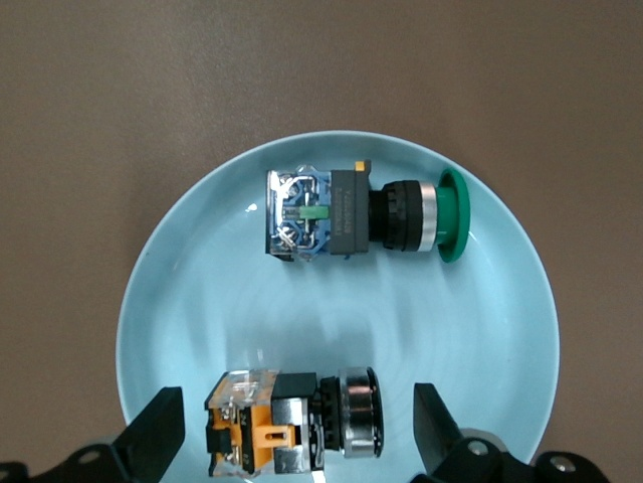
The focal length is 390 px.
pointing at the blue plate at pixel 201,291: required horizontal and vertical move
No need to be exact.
Left by 5 centimetres / up by 4 centimetres.

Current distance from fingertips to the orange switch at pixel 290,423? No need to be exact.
2 centimetres.

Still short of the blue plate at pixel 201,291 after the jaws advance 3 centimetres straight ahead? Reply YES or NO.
NO.

